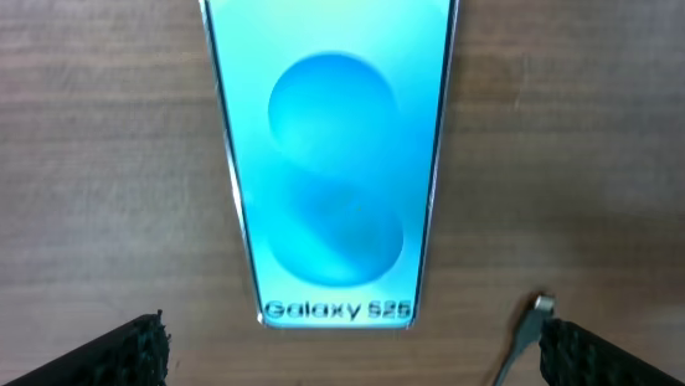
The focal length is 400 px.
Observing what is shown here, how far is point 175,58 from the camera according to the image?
12.8 centimetres

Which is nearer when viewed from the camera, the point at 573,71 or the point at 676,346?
the point at 573,71

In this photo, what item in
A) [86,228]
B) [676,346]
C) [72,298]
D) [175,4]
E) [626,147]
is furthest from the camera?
[676,346]

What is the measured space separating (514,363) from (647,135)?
0.132 metres

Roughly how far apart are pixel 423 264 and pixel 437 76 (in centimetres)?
8.0

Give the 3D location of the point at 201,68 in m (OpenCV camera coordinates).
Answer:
(-0.044, -0.039, 0.129)

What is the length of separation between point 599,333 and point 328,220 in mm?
157

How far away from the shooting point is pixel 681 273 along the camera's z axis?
0.572ft

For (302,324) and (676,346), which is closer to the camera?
(302,324)

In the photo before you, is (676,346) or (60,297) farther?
(676,346)

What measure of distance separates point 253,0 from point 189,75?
0.034 m

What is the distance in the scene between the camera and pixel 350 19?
0.373 feet

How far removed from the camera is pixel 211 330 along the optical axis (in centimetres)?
19.3

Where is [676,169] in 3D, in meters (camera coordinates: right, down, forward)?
(0.128, -0.009, 0.147)

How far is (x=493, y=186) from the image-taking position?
5.93 inches

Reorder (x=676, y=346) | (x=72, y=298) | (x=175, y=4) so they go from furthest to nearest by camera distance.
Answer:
1. (x=676, y=346)
2. (x=72, y=298)
3. (x=175, y=4)

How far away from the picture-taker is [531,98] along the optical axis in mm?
133

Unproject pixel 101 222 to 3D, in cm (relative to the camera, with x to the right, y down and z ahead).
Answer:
(-9.4, 1.2, 16.0)

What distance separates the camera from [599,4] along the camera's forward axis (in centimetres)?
11.8

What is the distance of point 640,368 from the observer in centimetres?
6.7

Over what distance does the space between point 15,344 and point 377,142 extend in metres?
0.201

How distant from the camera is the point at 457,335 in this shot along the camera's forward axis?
19.6cm

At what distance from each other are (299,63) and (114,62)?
0.059m
